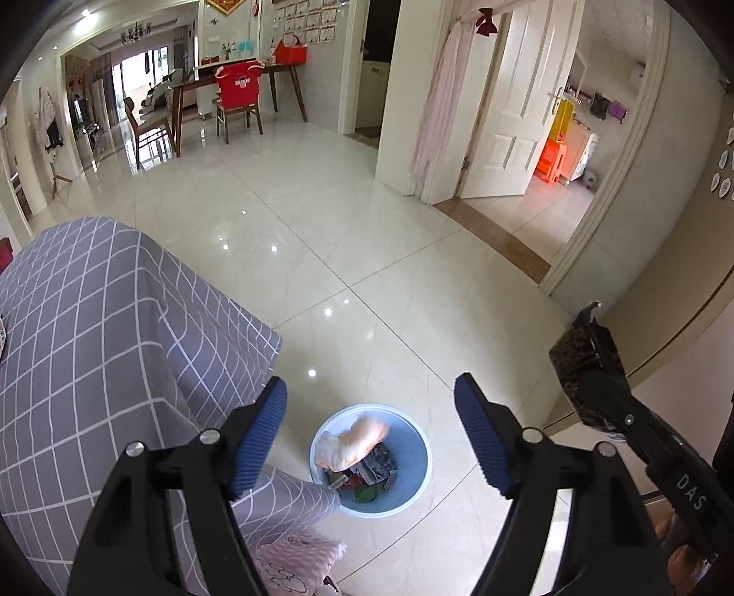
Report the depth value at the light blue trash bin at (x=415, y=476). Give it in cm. 53 centimeters
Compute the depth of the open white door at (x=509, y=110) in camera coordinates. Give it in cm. 121 centimeters
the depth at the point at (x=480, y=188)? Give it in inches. 66 inches
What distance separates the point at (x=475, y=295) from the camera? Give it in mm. 1148 millimeters
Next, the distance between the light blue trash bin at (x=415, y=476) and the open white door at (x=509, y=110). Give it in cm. 182 centimeters
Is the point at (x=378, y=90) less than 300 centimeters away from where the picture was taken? yes
